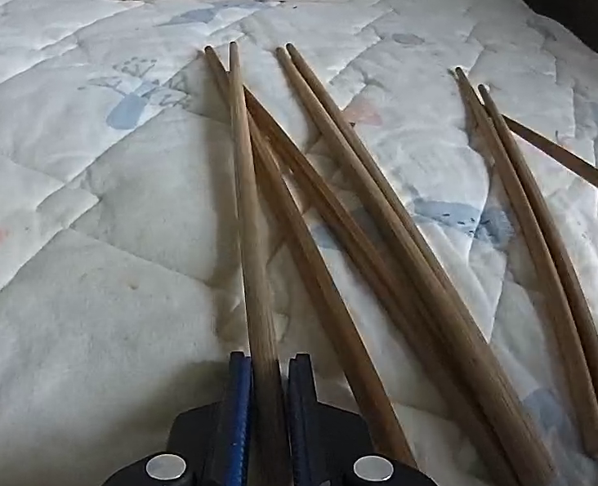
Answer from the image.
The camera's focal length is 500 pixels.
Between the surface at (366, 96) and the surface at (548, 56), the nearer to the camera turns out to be the surface at (366, 96).
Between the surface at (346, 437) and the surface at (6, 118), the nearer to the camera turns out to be the surface at (346, 437).
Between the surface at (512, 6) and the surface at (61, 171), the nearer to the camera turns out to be the surface at (61, 171).
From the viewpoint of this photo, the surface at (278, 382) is 12cm away.
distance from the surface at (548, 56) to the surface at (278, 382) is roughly 39cm
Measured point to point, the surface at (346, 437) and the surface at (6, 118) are 18cm apart.
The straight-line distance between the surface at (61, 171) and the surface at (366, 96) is 15cm.
